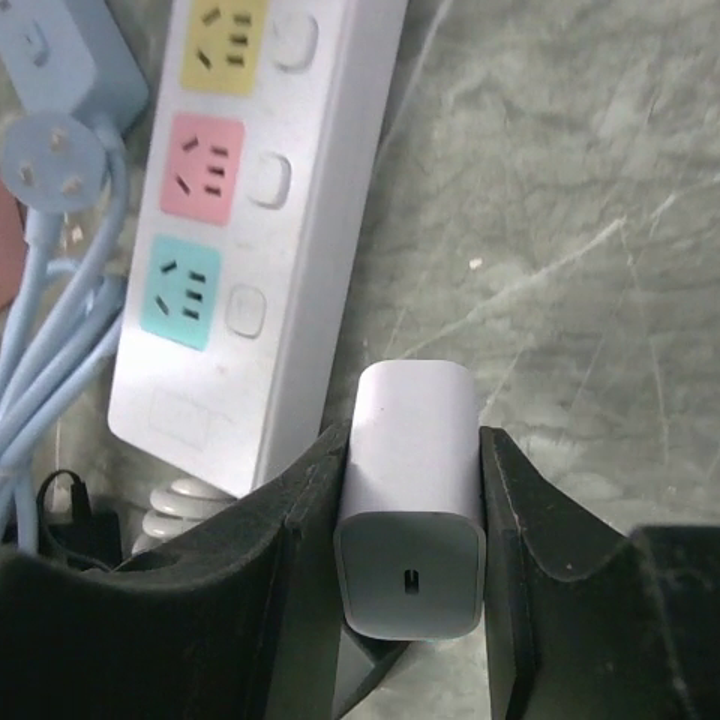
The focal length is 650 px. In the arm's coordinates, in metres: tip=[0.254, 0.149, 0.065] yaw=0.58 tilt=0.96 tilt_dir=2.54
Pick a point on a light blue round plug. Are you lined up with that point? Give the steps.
Light blue round plug: at (53, 168)
Going straight down, the gripper lands at: (519, 416)
Offset right in the image ≈ -0.162 m
Offset up in the image ≈ 0.087 m
Image right, in the arm's axes = (cos(yaw), sin(yaw)) = (cos(0.58), sin(0.58)) = (0.836, 0.548)
Image up, in the arm's axes = (-sin(yaw), cos(yaw)) = (-0.548, 0.836)
Move = offset right × image right + offset up × image up = -0.162 × (0.836, 0.548) + 0.087 × (-0.548, 0.836) = (-0.183, -0.016) m
Target = tip + move = (0.254, 0.149) + (-0.183, -0.016) = (0.071, 0.133) m
Distance to move = √((-0.183)² + (-0.016)²) = 0.184 m
Lined up (within 0.02 m)? 0.184 ≥ 0.02, so no
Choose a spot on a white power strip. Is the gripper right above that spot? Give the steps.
White power strip: at (278, 63)
Going straight down, the gripper lands at: (519, 416)
Offset right in the image ≈ -0.064 m
Offset up in the image ≈ 0.107 m
Image right, in the arm's axes = (cos(yaw), sin(yaw)) = (cos(0.58), sin(0.58)) = (0.836, 0.548)
Image up, in the arm's axes = (-sin(yaw), cos(yaw)) = (-0.548, 0.836)
Move = offset right × image right + offset up × image up = -0.064 × (0.836, 0.548) + 0.107 × (-0.548, 0.836) = (-0.112, 0.054) m
Target = tip + move = (0.254, 0.149) + (-0.112, 0.054) = (0.142, 0.203) m
Distance to move = √((-0.112)² + 0.054²) = 0.124 m
Lined up (within 0.02 m)? 0.124 ≥ 0.02, so no
